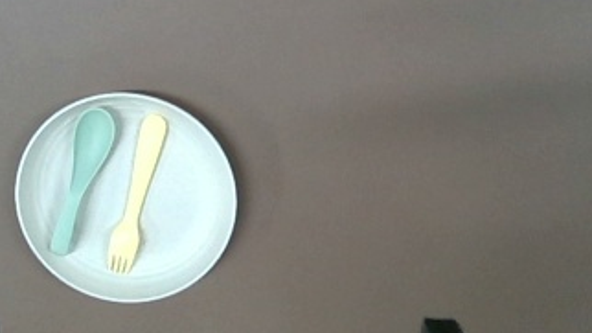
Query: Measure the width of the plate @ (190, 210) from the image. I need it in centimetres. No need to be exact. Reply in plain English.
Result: The plate @ (190, 210) is approximately 20 centimetres in width.
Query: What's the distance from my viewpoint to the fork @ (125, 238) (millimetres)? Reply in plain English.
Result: The distance between the lens and the fork @ (125, 238) is 660 millimetres.
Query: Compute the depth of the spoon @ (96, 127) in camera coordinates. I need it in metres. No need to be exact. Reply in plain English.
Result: Looking through the camera, the spoon @ (96, 127) is about 0.64 metres away.
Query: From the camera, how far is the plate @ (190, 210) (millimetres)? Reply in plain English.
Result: Measured from the camera, the plate @ (190, 210) is 661 millimetres away.
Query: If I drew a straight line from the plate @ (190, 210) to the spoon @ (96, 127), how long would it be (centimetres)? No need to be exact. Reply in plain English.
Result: As the crow flies, the plate @ (190, 210) to the spoon @ (96, 127) is 12 centimetres.
